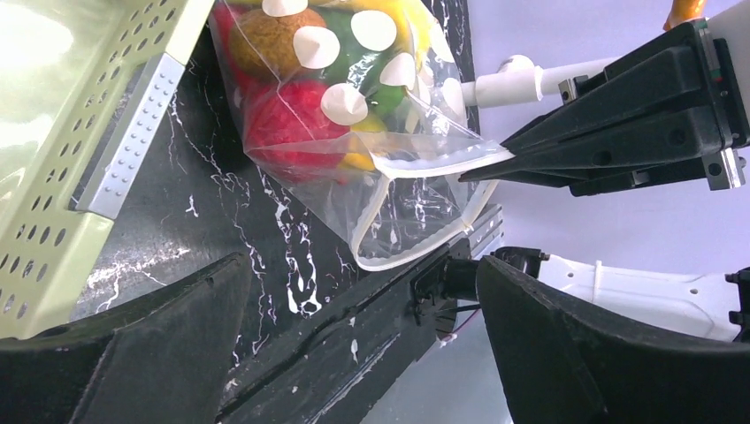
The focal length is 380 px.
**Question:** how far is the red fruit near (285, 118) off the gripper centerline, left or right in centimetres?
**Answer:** Left 4.8 cm.

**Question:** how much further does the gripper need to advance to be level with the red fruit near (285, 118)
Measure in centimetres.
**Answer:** Approx. 11.3 cm.

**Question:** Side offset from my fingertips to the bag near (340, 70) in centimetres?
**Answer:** Left 1.4 cm.

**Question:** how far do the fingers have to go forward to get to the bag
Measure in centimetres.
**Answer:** Approx. 12.7 cm.

